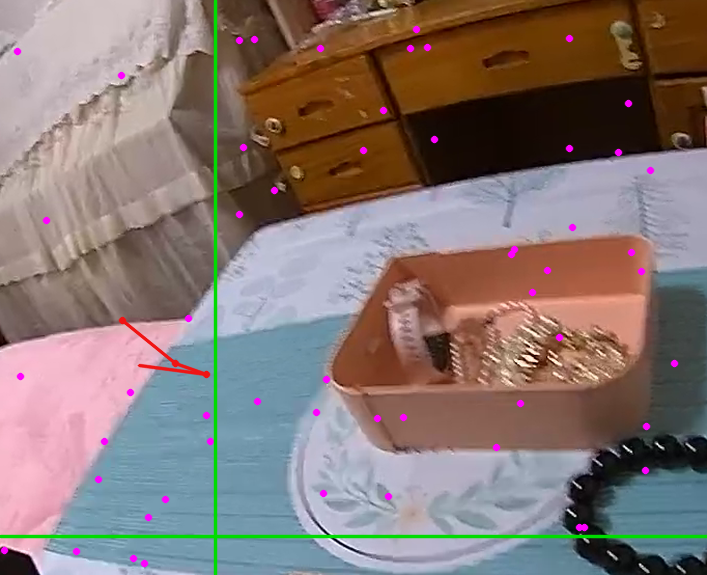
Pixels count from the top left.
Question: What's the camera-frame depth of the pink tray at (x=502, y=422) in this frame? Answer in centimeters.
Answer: 30 cm

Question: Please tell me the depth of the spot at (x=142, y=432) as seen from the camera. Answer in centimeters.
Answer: 51 cm

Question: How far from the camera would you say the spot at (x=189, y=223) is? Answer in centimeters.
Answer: 157 cm

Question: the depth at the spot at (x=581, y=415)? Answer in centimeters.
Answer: 28 cm

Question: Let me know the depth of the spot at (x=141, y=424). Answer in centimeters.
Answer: 52 cm

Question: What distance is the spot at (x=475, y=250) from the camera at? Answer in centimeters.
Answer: 41 cm

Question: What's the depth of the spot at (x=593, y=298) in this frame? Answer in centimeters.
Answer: 38 cm

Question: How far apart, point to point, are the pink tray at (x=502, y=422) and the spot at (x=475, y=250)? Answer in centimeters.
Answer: 14 cm

